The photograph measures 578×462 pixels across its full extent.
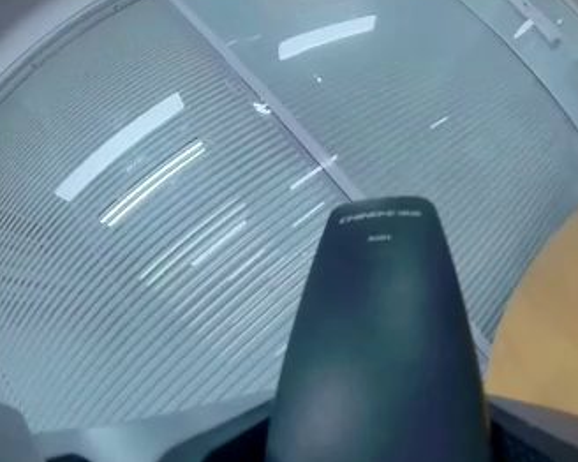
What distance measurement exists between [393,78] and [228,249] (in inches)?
26.93

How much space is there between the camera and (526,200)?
0.621 metres

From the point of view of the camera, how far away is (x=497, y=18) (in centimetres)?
86.0

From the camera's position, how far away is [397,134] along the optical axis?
67.4 centimetres

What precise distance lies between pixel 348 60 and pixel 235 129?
1.322ft

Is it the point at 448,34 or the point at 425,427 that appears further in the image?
the point at 448,34

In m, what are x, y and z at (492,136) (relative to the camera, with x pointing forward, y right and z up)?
(0.678, 0.636, 0.335)

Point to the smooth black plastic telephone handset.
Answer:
[383,355]

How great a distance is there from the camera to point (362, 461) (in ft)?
0.182

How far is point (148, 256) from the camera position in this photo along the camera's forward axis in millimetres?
598

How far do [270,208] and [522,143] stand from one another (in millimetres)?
875

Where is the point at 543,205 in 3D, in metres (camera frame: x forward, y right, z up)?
(0.615, 0.825, 0.110)

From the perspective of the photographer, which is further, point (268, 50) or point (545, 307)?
point (268, 50)

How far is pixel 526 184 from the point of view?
2.082 ft

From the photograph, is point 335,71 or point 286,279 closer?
point 286,279

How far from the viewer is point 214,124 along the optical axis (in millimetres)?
690

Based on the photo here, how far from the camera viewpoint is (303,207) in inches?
24.85

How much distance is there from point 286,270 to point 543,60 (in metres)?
1.542
